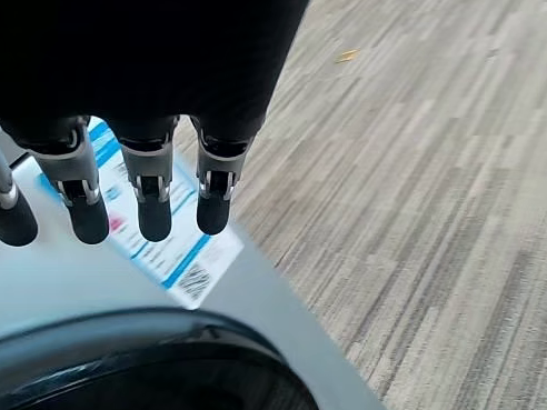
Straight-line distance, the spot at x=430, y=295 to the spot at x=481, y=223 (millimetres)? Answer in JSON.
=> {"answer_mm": 206}
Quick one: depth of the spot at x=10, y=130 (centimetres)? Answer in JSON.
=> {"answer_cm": 6.2}
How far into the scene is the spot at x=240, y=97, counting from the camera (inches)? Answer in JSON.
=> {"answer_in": 2.5}
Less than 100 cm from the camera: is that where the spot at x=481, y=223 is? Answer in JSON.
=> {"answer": true}
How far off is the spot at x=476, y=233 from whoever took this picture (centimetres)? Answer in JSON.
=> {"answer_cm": 76.3}
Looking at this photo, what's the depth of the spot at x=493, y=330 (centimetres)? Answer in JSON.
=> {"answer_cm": 61.5}
